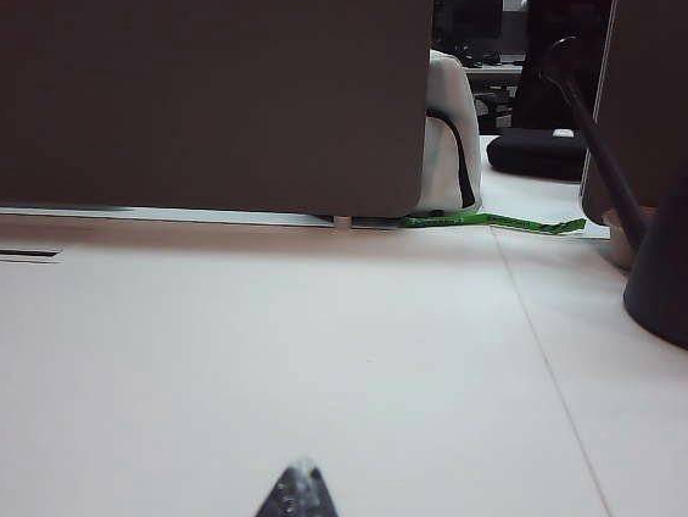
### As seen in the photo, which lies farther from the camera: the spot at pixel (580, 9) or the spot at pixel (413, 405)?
the spot at pixel (580, 9)

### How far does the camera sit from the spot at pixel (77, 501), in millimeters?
316 mm

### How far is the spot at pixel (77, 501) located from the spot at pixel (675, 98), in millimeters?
699 mm

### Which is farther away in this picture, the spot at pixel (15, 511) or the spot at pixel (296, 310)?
the spot at pixel (296, 310)

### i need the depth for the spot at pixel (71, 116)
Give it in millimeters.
699 mm

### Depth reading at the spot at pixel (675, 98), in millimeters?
635 mm

